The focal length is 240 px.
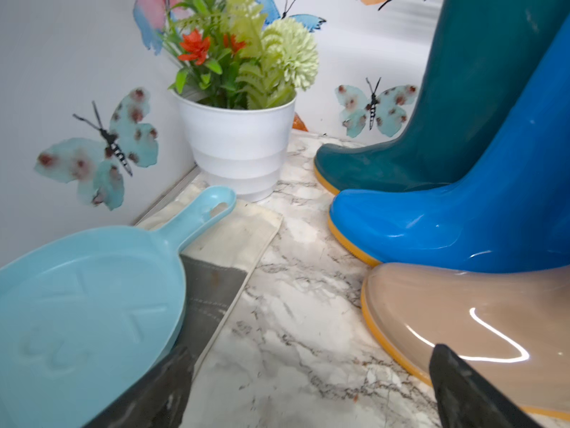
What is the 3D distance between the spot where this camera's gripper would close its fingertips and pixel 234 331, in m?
0.123

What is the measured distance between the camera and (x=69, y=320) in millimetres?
192

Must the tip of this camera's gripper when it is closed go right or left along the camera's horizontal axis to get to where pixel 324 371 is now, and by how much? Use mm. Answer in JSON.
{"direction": "right", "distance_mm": 22}

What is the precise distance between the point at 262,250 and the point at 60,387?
16.4 centimetres

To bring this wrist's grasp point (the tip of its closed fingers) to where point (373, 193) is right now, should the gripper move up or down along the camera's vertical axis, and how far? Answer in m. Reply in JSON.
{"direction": "up", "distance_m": 0.072}

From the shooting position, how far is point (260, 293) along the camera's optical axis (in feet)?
0.736

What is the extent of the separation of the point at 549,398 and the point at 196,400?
0.232 meters

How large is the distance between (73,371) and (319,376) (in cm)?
16.5

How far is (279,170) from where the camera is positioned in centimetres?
30.9

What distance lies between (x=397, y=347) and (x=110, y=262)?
250mm

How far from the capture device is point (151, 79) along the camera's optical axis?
13.51 inches

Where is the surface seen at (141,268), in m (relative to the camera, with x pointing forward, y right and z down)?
(0.224, -0.125, 0.046)

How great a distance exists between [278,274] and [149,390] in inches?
6.49

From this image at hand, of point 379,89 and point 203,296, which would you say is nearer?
point 203,296

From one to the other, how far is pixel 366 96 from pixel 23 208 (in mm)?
493

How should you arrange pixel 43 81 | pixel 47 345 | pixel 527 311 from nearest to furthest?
pixel 527 311 → pixel 47 345 → pixel 43 81

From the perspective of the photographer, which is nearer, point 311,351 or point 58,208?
point 311,351

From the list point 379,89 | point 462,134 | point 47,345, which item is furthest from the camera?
point 379,89

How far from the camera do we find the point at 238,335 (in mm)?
197

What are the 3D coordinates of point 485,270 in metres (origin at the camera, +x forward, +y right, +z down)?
(0.202, 0.183, 0.049)

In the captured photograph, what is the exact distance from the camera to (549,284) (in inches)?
5.69

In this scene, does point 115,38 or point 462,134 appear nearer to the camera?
point 462,134

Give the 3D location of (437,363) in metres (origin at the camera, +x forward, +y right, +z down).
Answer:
(0.077, 0.053, 0.048)

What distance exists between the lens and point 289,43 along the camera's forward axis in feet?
0.752

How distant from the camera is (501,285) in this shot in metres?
0.162

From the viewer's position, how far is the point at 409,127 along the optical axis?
10.43 inches

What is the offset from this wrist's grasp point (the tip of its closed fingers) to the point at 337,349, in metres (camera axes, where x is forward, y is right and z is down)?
(0.097, 0.035, 0.052)
